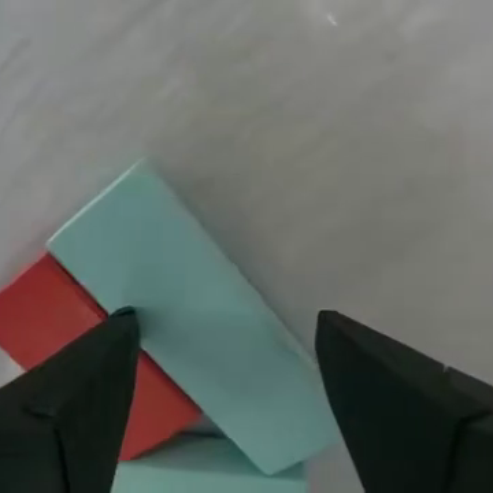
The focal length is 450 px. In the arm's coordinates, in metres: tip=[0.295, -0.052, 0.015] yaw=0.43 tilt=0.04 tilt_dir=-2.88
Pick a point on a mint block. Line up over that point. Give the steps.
Mint block: pixel (199, 329)
Where the gripper would land: (229, 328)
Error right in the picture ~ -0.008 m
Error up in the picture ~ 0.000 m
Picture right, in the arm's axes = (cos(yaw), sin(yaw)) = (cos(0.43), sin(0.43)) = (0.909, 0.417)
Picture up, in the arm's axes = (-sin(yaw), cos(yaw)) = (-0.417, 0.909)
Move = error right * picture right + error up * picture up = -0.008 * (0.909, 0.417) + 0.000 * (-0.417, 0.909) = (-0.007, -0.003) m
New position = tip + move = (0.295, -0.052) + (-0.007, -0.003) = (0.288, -0.055) m
Length of the move = sqrt((-0.007)**2 + (-0.003)**2) = 0.008 m
Lined up before the move (within 0.02 m)? 0.008 < 0.02, so yes
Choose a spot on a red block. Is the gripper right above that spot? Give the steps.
Red block: pixel (55, 329)
Where the gripper would land: (229, 328)
Error right in the picture ~ -0.044 m
Error up in the picture ~ -0.001 m
Picture right, in the arm's axes = (cos(yaw), sin(yaw)) = (cos(0.43), sin(0.43)) = (0.909, 0.417)
Picture up, in the arm's axes = (-sin(yaw), cos(yaw)) = (-0.417, 0.909)
Move = error right * picture right + error up * picture up = -0.044 * (0.909, 0.417) + (-0.001) * (-0.417, 0.909) = (-0.040, -0.019) m
New position = tip + move = (0.295, -0.052) + (-0.040, -0.019) = (0.255, -0.071) m
Length of the move = sqrt((-0.040)**2 + (-0.019)**2) = 0.044 m
Lined up (within 0.02 m)? 0.044 >= 0.02, so no
